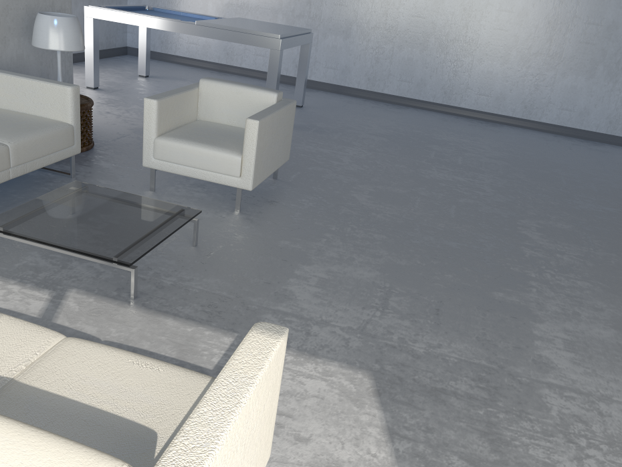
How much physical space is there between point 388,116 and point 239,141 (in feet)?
12.1

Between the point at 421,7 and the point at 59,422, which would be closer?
the point at 59,422

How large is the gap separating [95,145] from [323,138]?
84.2 inches

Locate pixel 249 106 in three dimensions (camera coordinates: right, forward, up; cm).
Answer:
(-42, 405, 87)

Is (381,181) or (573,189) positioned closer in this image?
(381,181)

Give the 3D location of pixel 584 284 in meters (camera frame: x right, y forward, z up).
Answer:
(1.57, 3.44, -0.29)

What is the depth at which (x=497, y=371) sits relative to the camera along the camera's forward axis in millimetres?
2501

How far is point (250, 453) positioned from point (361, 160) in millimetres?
4009

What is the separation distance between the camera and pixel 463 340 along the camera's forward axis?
2693mm

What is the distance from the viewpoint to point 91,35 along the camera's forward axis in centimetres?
603

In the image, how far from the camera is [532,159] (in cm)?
607

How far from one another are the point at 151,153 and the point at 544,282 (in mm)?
2475

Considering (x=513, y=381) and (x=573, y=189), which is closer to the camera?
(x=513, y=381)

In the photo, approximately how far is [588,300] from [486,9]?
197 inches

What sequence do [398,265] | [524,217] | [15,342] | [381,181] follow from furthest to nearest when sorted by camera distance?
1. [381,181]
2. [524,217]
3. [398,265]
4. [15,342]

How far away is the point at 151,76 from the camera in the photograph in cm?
733

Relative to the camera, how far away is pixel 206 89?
4.10 metres

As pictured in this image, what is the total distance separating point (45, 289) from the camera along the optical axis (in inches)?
102

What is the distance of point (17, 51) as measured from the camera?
4237 mm

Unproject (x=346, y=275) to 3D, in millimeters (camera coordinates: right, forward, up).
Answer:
(184, 3120, -220)

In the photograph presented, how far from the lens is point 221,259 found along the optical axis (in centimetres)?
309

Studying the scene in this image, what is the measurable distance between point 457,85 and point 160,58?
415 centimetres

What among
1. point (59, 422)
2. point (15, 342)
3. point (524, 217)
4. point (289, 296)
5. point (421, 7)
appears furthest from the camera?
point (421, 7)
